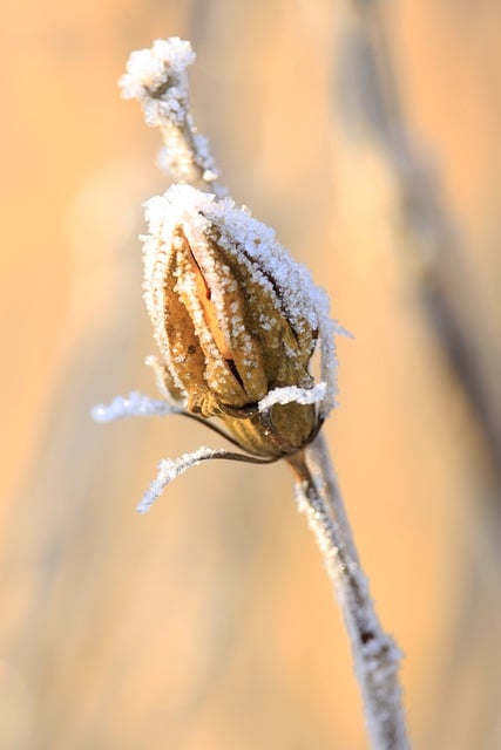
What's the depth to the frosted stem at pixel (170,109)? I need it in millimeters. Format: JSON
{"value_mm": 89}
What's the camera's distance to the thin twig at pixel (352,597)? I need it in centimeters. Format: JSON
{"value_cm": 9.2}
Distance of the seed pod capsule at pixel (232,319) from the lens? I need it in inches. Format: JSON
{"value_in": 3.4}
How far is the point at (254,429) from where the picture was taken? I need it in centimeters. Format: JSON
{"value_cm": 9.3}
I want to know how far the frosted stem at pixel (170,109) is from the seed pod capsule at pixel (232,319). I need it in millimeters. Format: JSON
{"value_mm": 14}
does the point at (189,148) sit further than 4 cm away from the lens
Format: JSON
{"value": true}
